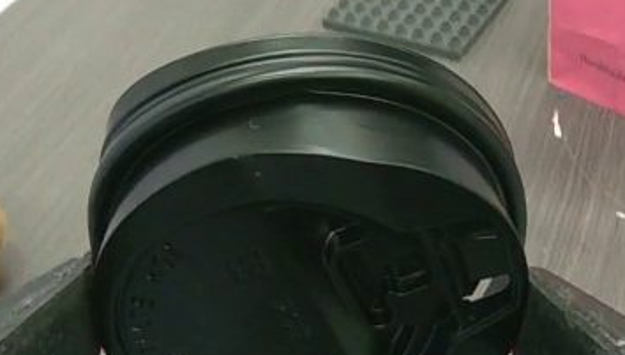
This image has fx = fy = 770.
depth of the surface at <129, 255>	12.4 centimetres
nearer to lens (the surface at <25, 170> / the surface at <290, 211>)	the surface at <290, 211>
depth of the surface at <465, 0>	62.6 centimetres
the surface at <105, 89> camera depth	63.8 centimetres
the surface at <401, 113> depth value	11.8 centimetres
